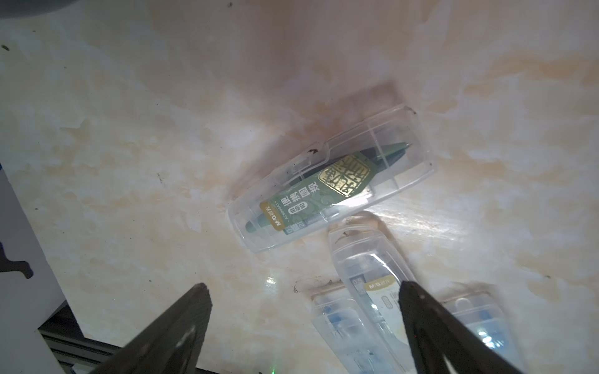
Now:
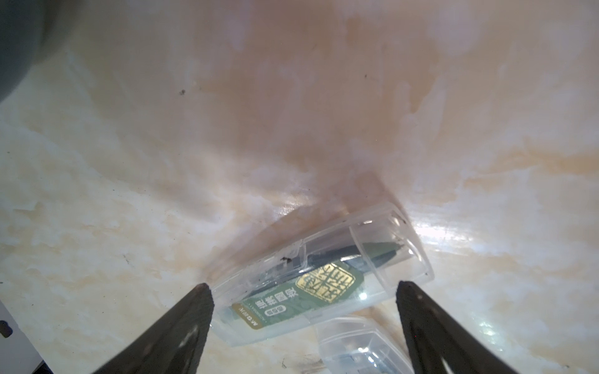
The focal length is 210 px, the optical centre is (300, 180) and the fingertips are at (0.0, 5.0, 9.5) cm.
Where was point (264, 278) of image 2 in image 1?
[291, 173]
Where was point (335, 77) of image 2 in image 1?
out of view
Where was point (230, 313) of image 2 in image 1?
[257, 215]
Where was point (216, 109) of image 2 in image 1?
[258, 22]
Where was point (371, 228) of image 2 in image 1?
[386, 129]
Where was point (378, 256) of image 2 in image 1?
[390, 154]
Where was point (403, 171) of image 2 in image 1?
[414, 79]
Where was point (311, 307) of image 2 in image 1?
[330, 202]
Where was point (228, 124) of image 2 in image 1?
[267, 37]
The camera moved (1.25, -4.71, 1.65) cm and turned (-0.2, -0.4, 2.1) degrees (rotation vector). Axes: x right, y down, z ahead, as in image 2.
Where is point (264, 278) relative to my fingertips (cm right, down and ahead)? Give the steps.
Match in image 1: (291, 173)
Lens distortion: small
With the camera's turn undone = (291, 173) rotated by (0.2, 0.4, -2.1) degrees = (292, 173)
Parallax in y = 173 - 278 = -105 px
Pixels from centre = 173 - 180 = -7 px
Depth = (focal length * move down - pixels from centre * move ahead) / parallax = (210 * (-4.71) - (-7) * 1.65) / (-105) = (-989.1 - (-11.55)) / (-105) = -977.55 / (-105) = 9.3 cm
Right of the camera ~ -1.6 cm
Down from the camera ~ 4.1 cm
Offset = (right, down, depth) - fingertips = (-1.6, 4.1, 9.3) - (0.0, 5.0, 9.5) = (-1.6, -0.9, -0.2) cm
Between the fingers? yes
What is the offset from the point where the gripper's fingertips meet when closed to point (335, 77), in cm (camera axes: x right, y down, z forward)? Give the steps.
Match in image 1: out of view, so can't triangulate
Estimated depth ~ 7.9 cm
Right of the camera ~ 1.3 cm
Down from the camera ~ -3.6 cm
Offset = (right, down, depth) - fingertips = (1.3, -3.6, 7.9) - (0.0, 5.0, 9.5) = (1.3, -8.6, -1.6) cm
Between the fingers? no
